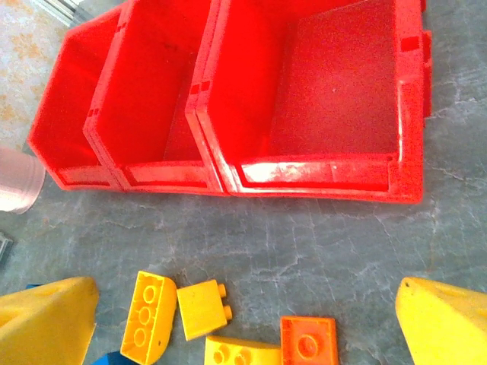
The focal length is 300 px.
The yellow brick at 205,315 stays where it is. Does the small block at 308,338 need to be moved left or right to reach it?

left

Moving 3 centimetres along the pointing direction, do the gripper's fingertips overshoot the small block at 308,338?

no

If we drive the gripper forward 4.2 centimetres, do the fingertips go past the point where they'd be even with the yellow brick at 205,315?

no

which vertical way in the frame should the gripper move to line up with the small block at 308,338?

down

